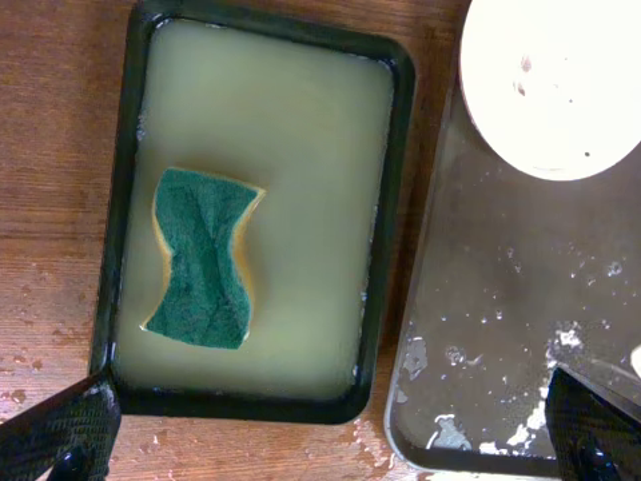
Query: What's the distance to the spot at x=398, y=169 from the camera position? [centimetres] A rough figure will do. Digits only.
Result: 33
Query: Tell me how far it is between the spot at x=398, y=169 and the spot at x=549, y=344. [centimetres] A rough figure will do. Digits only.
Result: 21
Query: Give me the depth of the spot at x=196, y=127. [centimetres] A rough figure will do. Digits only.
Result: 32
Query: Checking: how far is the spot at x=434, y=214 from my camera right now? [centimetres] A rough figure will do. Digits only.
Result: 35
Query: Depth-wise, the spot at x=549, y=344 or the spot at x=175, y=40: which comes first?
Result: spot at x=175, y=40
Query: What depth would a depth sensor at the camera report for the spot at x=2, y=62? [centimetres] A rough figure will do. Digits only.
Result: 30
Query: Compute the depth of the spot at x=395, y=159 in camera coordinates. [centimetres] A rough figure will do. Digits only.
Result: 33
